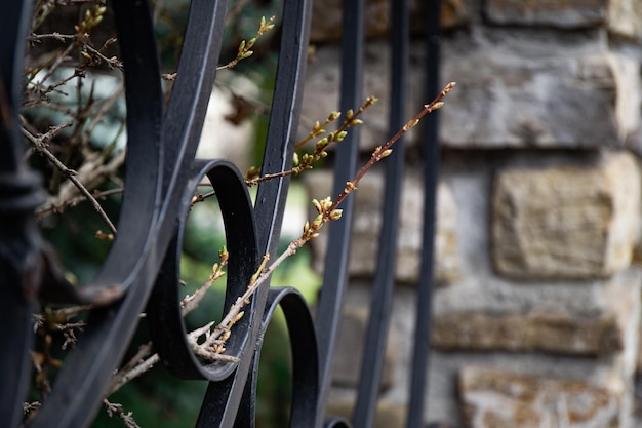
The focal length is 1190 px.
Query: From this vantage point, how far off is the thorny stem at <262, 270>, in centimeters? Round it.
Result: roughly 85 centimeters
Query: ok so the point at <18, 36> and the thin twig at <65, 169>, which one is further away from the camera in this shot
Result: the thin twig at <65, 169>
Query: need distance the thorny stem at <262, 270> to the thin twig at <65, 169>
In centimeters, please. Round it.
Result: roughly 16 centimeters
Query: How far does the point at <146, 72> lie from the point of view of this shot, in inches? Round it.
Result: roughly 29 inches
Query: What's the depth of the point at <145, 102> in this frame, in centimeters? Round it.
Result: roughly 74 centimeters
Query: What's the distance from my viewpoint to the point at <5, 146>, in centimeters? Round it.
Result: roughly 60 centimeters
